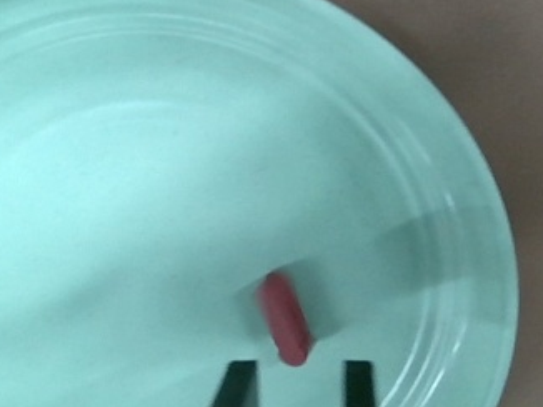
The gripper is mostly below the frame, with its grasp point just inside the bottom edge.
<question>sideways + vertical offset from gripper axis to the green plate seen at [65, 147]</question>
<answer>6 centimetres to the left / 6 centimetres up.</answer>
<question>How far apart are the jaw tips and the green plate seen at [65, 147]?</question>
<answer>~9 centimetres.</answer>
